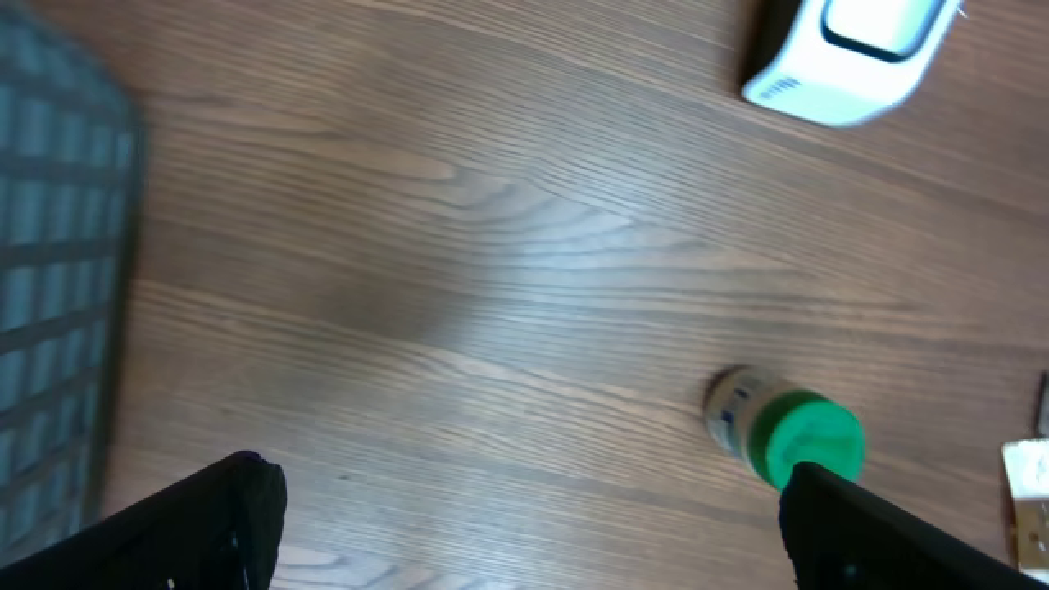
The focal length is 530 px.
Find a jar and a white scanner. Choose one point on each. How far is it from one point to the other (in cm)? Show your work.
Jar: pixel (777, 425), depth ≈ 31.9 cm
White scanner: pixel (843, 51), depth ≈ 31.5 cm
Difference in the image plane ≈ 22.7 cm
Depth difference = 31.9 - 31.5 = 0.4 cm
Distance = √(difference in the image plane² + depth difference²) = √(22.7² + 0.4²) = 22.7 cm
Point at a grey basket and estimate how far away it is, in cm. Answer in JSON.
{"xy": [71, 128], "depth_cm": 23.7}
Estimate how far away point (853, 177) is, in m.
0.396
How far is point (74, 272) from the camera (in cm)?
25.6
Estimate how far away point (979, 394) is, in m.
0.435
